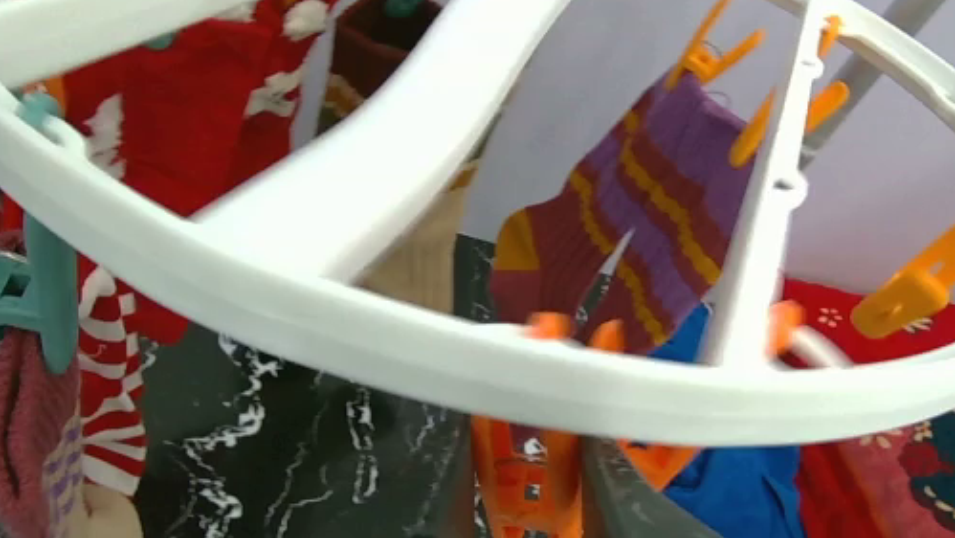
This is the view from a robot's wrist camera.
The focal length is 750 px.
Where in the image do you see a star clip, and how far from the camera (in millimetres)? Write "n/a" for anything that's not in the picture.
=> n/a
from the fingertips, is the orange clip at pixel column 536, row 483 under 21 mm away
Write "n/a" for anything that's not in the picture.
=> Yes
